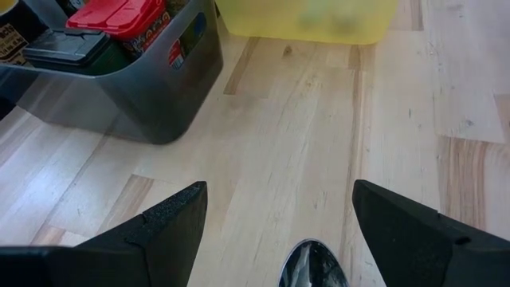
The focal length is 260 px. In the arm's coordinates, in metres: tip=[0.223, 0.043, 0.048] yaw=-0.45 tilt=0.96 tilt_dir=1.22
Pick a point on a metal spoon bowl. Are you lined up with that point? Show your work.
Metal spoon bowl: at (313, 264)
Going straight down, the gripper lands at: (288, 234)
Gap right in the image: about 0.012 m
Gap up in the image: about -0.022 m
Image right, in the arm's axes = (cos(yaw), sin(yaw)) = (cos(-0.45), sin(-0.45)) = (0.900, -0.435)
Image up, in the arm's axes = (-sin(yaw), cos(yaw)) = (0.435, 0.900)
Move = gap right * image right + gap up * image up = 0.012 * (0.900, -0.435) + (-0.022) * (0.435, 0.900) = (0.001, -0.025) m
Target = tip + move = (0.223, 0.043) + (0.001, -0.025) = (0.224, 0.018) m
Length of the move = sqrt(0.001^2 + (-0.025)^2) = 0.025 m
Lined up (within 0.02 m)? 0.025 >= 0.02, so no
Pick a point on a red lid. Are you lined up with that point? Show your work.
Red lid: at (115, 14)
Going straight down, the gripper lands at: (288, 234)
Gap right in the image: about -0.106 m
Gap up in the image: about 0.129 m
Image right, in the arm's axes = (cos(yaw), sin(yaw)) = (cos(-0.45), sin(-0.45)) = (0.900, -0.435)
Image up, in the arm's axes = (-sin(yaw), cos(yaw)) = (0.435, 0.900)
Move = gap right * image right + gap up * image up = -0.106 * (0.900, -0.435) + 0.129 * (0.435, 0.900) = (-0.039, 0.162) m
Target = tip + move = (0.223, 0.043) + (-0.039, 0.162) = (0.184, 0.205) m
Length of the move = sqrt((-0.039)^2 + 0.162^2) = 0.167 m
Lined up (within 0.02 m)? 0.167 >= 0.02, so no
